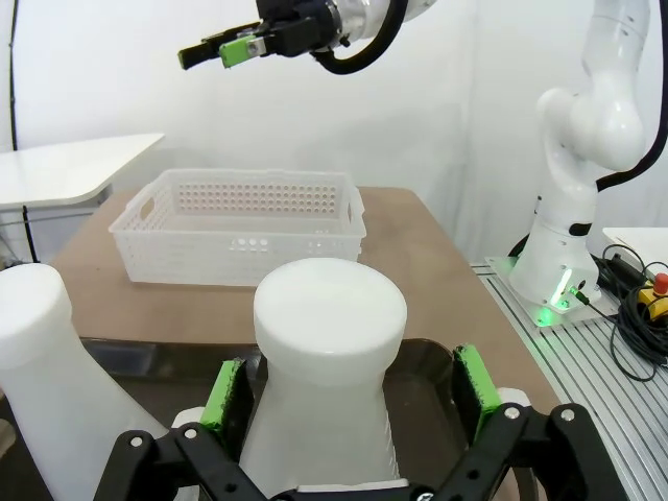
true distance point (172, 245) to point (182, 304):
6 centimetres.
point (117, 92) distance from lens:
119 centimetres.
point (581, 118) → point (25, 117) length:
191 centimetres.
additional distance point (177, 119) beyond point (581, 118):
78 centimetres.
